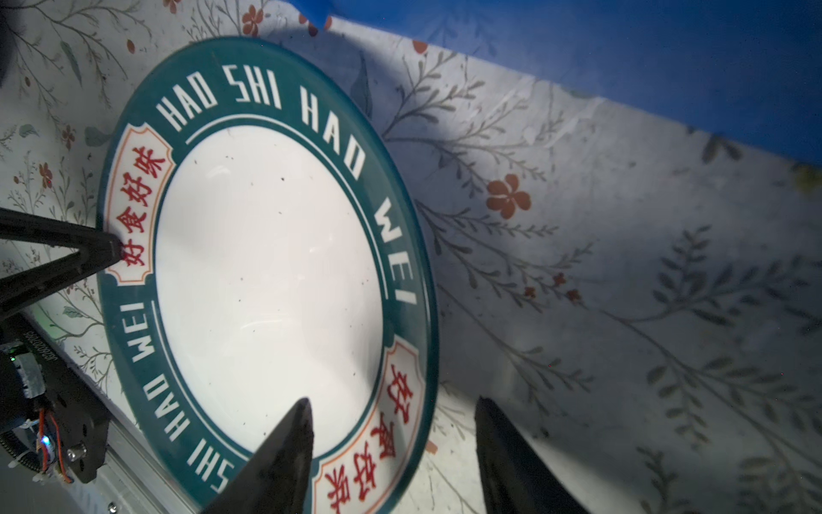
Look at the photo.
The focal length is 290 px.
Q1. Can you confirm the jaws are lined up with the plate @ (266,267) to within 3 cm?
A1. no

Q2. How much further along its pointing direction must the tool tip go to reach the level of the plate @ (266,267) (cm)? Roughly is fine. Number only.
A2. 5

